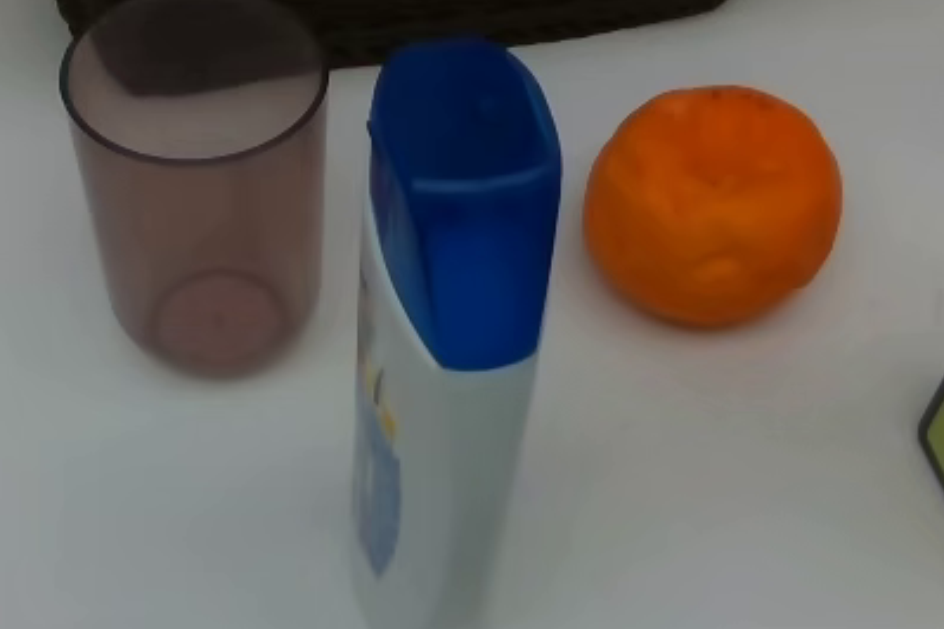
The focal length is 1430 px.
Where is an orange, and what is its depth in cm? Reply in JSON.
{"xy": [713, 199], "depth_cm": 41.0}
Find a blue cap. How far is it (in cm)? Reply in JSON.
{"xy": [467, 166], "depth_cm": 25.7}
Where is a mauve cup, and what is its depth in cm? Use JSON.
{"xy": [192, 88], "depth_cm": 40.9}
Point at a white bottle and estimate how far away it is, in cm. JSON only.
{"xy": [462, 214], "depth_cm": 25.5}
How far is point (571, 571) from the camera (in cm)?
40.0
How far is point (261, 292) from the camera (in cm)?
40.7
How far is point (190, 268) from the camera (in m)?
0.390
